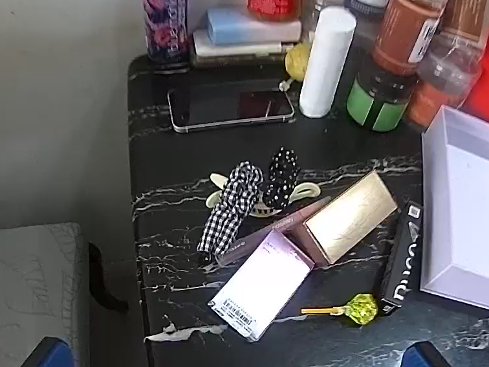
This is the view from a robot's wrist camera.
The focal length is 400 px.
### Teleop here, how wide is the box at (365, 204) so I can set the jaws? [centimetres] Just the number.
4.4

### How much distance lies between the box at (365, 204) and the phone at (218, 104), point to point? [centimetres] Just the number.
21.6

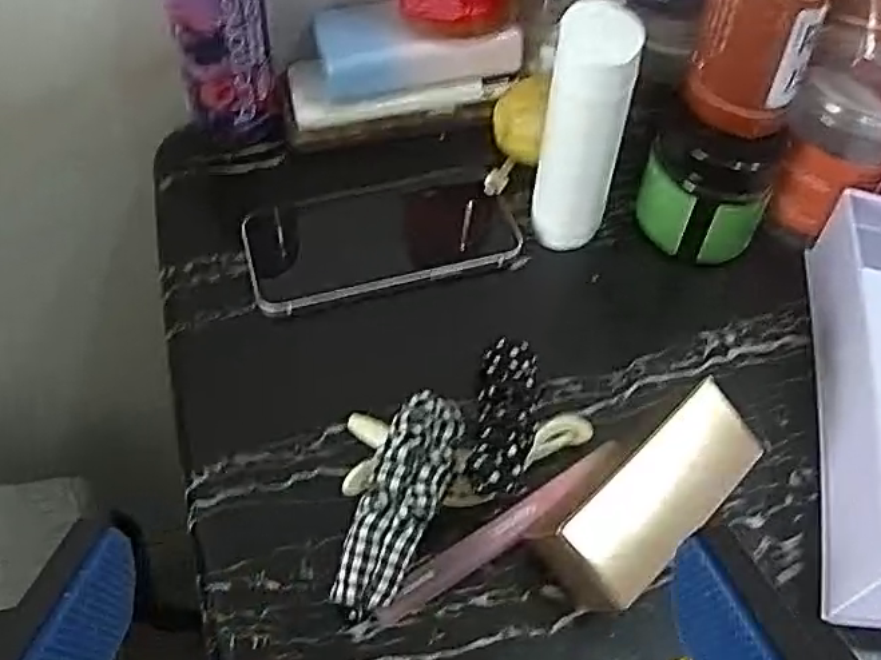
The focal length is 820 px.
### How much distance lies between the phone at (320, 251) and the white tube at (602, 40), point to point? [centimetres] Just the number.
18.7

